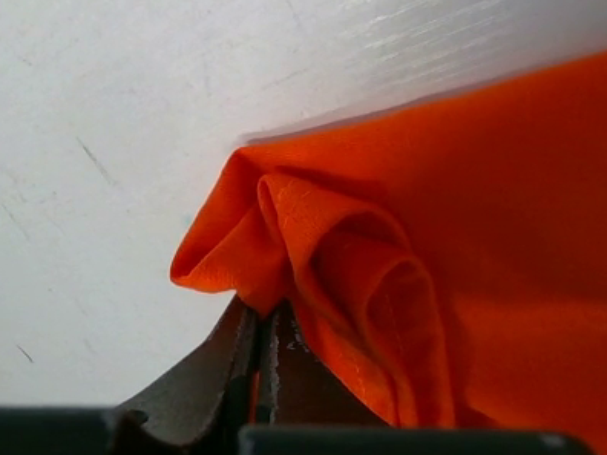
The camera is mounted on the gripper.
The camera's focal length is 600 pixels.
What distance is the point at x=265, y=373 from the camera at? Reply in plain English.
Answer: The point at x=265, y=373 appears at a camera distance of 9.4 cm.
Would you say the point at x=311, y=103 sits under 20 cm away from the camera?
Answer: Yes.
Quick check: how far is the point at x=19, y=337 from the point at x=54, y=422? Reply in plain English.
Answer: The distance from the point at x=19, y=337 to the point at x=54, y=422 is 28.7 cm.
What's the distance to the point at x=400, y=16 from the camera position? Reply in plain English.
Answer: From the viewpoint of this photo, the point at x=400, y=16 is 10.9 cm away.
